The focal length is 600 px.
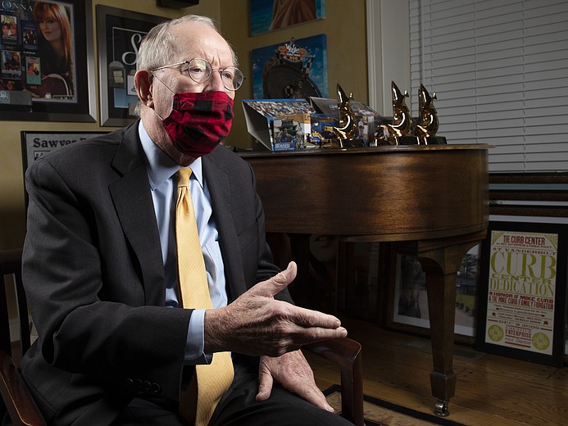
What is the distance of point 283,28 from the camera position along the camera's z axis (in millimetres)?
3992

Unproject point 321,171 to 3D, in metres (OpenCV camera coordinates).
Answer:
(0.13, -0.15, 2.14)

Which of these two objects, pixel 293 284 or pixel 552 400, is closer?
pixel 552 400

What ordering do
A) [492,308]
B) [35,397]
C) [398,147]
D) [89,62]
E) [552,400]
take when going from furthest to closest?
[89,62] → [492,308] → [552,400] → [398,147] → [35,397]

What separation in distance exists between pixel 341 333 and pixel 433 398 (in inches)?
65.1

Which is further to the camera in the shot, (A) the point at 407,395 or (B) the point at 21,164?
(B) the point at 21,164

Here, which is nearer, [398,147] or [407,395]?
[398,147]

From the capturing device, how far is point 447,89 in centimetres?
356

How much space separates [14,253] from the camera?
4.89 ft

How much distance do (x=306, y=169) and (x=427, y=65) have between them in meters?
1.80

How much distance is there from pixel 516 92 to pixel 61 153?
2704mm

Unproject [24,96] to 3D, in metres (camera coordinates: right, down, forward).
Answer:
(-1.46, -0.66, 3.40)

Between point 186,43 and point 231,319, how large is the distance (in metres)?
0.67

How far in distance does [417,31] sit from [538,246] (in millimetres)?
1525

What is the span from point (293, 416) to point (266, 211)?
115 centimetres

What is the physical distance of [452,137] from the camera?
11.7ft

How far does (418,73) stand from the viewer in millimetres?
3669

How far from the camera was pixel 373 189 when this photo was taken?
207cm

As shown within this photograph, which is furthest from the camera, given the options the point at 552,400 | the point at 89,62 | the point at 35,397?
the point at 89,62

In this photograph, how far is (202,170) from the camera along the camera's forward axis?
1479 mm

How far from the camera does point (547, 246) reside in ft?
9.53

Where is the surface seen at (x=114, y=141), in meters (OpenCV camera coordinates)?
(-0.39, -0.16, 1.38)

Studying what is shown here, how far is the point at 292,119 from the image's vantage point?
246cm
